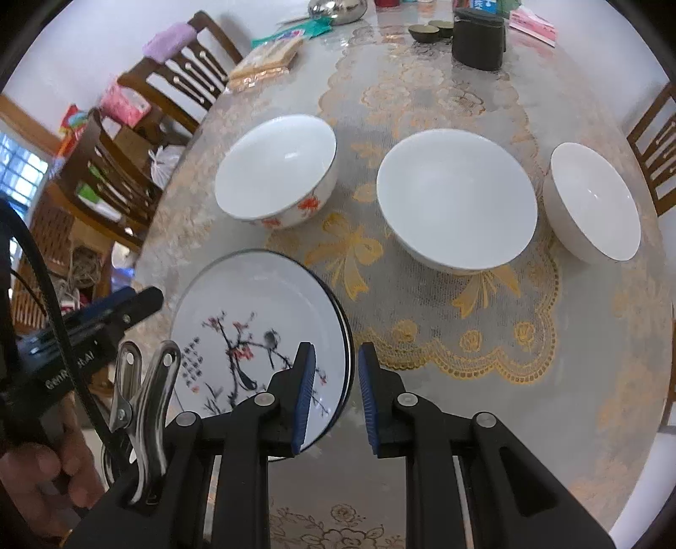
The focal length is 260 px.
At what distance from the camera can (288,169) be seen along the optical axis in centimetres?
26.2

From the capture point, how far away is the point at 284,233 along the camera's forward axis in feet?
0.87

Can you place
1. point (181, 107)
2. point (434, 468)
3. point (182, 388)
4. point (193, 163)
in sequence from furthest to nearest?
1. point (181, 107)
2. point (193, 163)
3. point (182, 388)
4. point (434, 468)

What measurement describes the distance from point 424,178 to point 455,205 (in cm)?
3.5

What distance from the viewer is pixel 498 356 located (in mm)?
188

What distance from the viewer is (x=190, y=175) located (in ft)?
1.13

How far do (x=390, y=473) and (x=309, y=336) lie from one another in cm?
14.6

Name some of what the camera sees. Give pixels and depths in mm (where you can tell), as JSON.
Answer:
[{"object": "plates", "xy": [257, 304], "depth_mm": 223}, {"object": "large white bowl", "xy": [456, 198], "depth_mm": 200}, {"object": "small white bowl", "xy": [592, 200]}, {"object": "red-flowered bowl", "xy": [277, 168], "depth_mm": 263}]

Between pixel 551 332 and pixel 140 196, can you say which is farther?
pixel 140 196

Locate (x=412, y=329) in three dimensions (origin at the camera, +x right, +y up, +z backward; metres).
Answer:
(0.062, -0.039, -0.213)

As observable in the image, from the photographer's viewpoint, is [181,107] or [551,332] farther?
[181,107]

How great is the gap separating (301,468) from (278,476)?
0.03 metres

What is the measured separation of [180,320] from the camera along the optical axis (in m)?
0.23

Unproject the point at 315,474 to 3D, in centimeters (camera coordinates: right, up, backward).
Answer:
(-2.2, -18.1, -19.7)

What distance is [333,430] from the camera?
0.21 metres

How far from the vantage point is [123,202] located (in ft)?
1.86

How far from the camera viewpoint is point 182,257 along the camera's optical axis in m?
0.30

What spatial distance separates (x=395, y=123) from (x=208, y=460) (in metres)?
0.35
